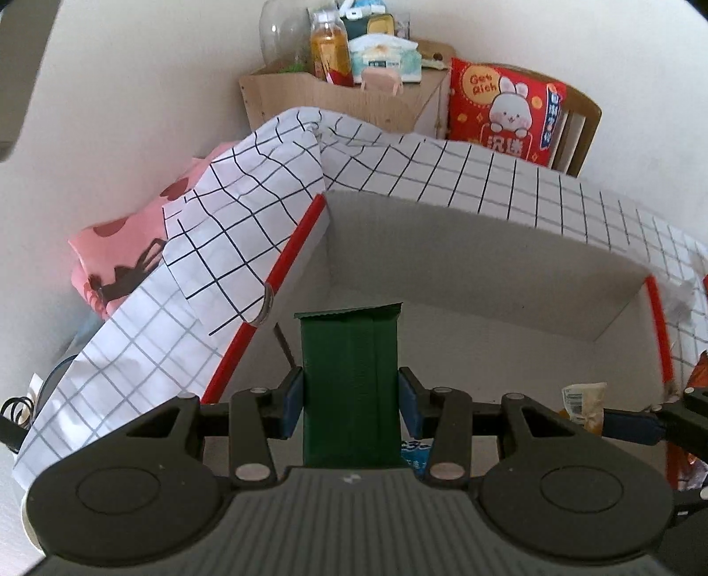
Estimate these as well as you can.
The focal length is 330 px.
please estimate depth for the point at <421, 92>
Approx. 561 mm

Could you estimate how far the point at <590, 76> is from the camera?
Approx. 627 mm

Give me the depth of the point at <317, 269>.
Approx. 253 mm

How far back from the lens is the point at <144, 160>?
Approx. 412 mm

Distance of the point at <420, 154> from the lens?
Approx. 450 mm

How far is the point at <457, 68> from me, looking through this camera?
Approx. 728 mm

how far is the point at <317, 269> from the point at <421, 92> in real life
Approx. 518 mm

